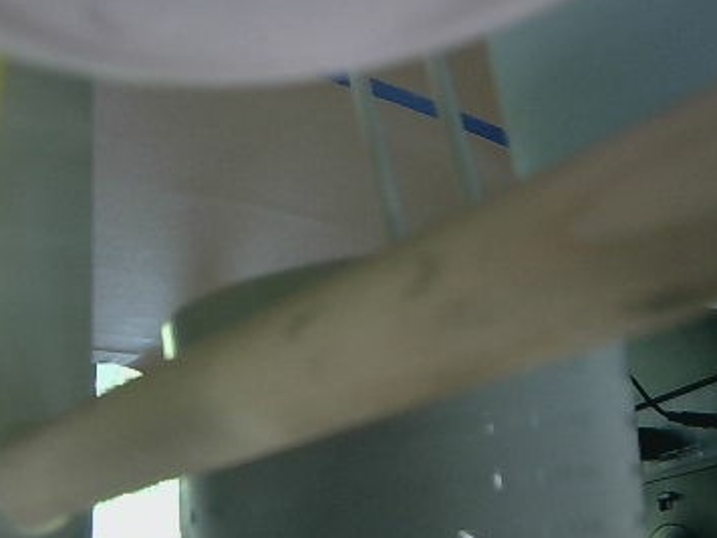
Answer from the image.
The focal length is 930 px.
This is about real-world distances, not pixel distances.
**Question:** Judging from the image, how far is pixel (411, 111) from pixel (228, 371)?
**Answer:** 12.0 inches

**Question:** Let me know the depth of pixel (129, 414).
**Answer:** 4.0 inches

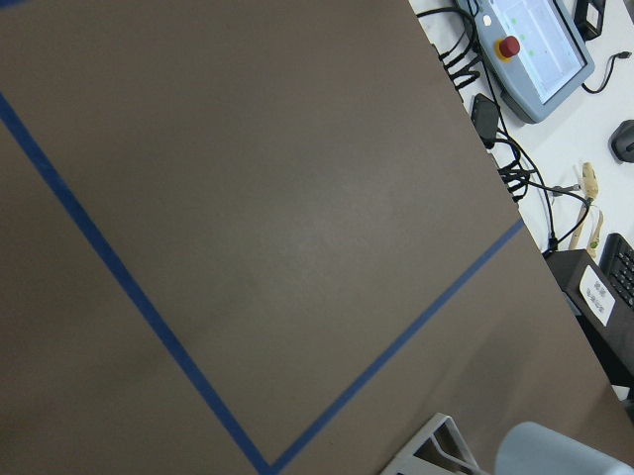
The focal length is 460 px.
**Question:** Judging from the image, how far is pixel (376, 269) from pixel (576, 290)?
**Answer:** 14.3 inches

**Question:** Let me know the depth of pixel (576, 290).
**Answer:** 25.0 inches

